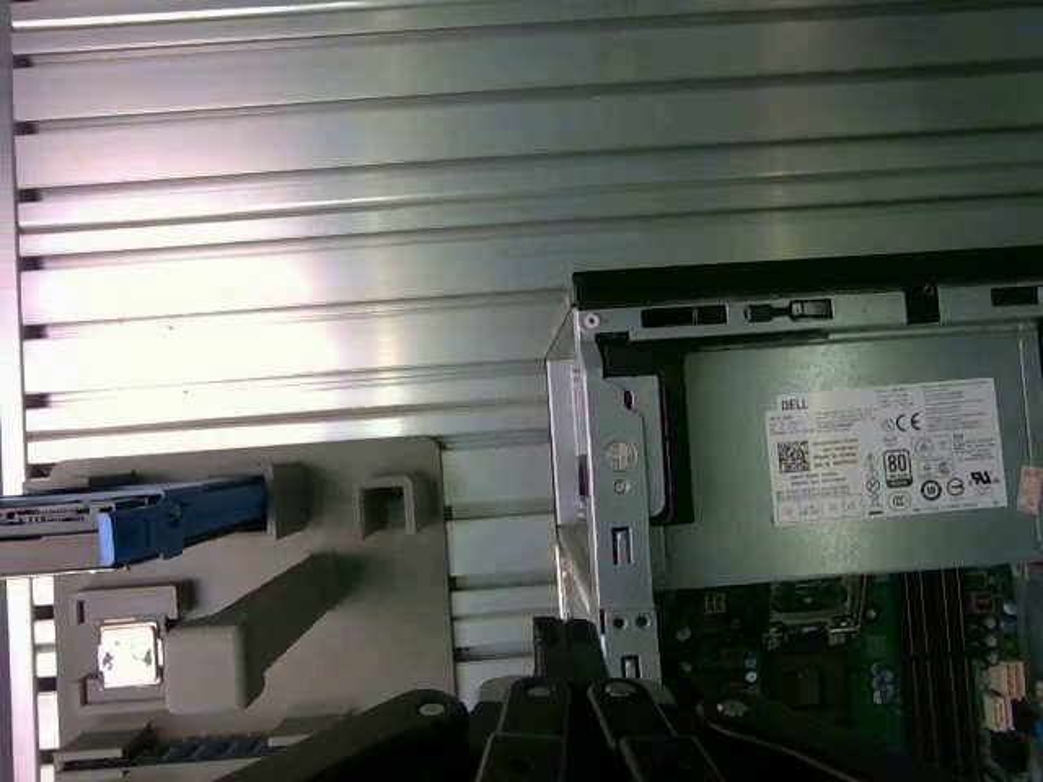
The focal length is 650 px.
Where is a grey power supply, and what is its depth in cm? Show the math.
Pixel: (848, 473)
Edge pixels: (840, 335), (858, 570)
Span in the image = √((858 − 840)² + (570 − 335)²) = 236 px
Actual span ≈ 7.7 cm
Depth = focal length × actual span ÷ span in the image = 650 × 7.7 ÷ 236 = 21.2 cm
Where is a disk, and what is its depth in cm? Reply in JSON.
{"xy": [155, 518], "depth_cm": 22.0}
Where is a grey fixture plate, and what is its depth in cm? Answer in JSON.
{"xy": [328, 654], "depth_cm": 35.5}
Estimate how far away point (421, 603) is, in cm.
35.7
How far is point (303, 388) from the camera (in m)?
0.367
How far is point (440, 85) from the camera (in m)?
0.375
